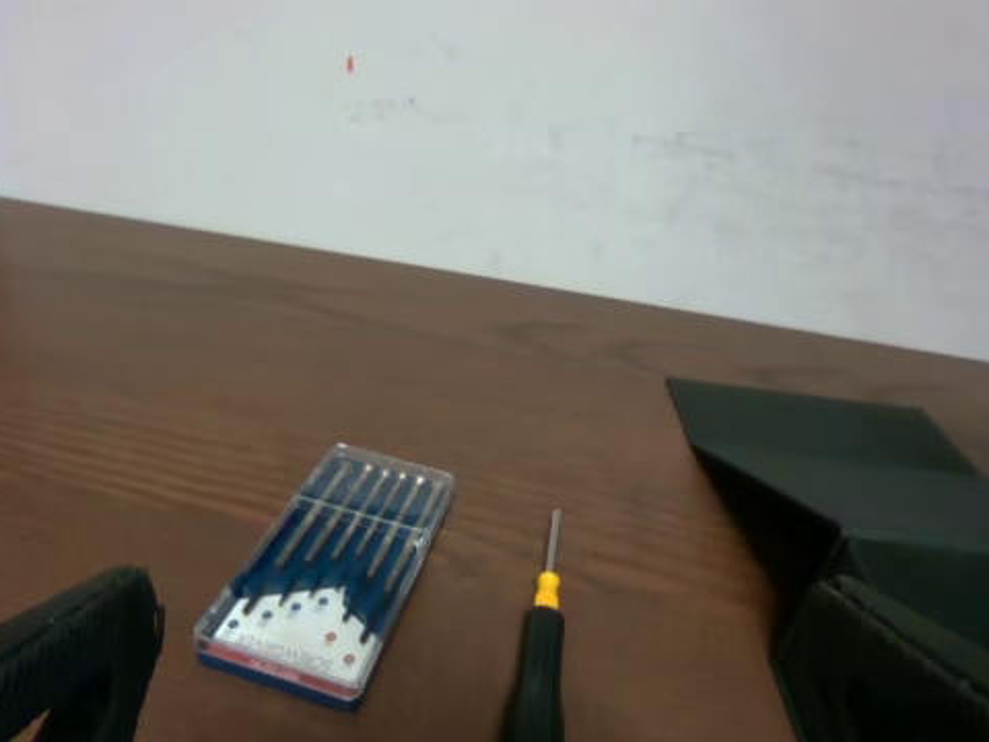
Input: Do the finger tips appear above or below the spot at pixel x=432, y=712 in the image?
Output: Above.
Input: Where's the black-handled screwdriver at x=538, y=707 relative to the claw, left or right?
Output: Right.
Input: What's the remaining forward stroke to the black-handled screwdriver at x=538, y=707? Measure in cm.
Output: About 9.8 cm.
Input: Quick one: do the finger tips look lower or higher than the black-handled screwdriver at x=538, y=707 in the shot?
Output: Higher.
